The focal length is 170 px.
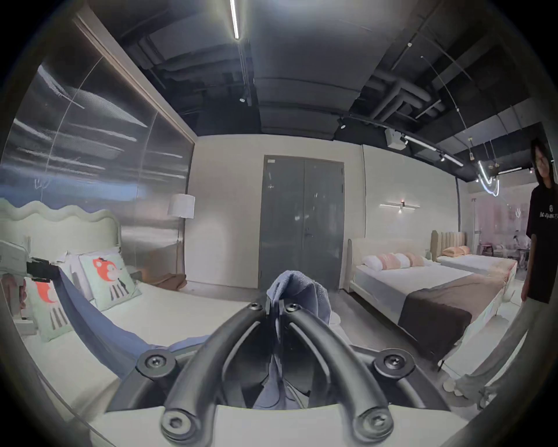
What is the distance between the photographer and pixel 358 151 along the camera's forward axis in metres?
2.788

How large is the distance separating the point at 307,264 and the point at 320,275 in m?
0.315

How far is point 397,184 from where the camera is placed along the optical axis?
2774 millimetres

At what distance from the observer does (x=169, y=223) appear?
2.166 meters

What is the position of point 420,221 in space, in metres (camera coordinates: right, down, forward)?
(3.103, -0.067, 2.771)

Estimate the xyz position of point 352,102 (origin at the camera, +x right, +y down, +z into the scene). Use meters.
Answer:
(0.982, -1.630, 1.680)

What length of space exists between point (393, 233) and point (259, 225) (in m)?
2.579

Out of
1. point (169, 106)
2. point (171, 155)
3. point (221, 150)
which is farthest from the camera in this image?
point (221, 150)

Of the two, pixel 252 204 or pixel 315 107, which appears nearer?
pixel 315 107

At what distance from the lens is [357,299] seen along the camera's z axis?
225.0cm

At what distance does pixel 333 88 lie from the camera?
58.29 inches

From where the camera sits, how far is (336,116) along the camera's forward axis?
2043 millimetres

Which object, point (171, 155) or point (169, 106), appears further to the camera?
point (171, 155)

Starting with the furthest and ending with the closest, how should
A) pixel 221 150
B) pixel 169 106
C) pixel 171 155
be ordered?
pixel 221 150 → pixel 171 155 → pixel 169 106

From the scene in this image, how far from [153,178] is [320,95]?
2430 millimetres

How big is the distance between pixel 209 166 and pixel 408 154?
14.162 feet

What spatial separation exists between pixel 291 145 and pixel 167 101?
117.91 inches

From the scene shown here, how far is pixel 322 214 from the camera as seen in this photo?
2.744 m

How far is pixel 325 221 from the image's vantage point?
2.743 metres

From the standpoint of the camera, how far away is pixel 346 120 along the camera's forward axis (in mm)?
2813

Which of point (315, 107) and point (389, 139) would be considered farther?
point (389, 139)

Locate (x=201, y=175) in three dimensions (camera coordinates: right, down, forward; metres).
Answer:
(-1.387, -0.869, 2.683)

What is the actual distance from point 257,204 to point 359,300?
7.493ft
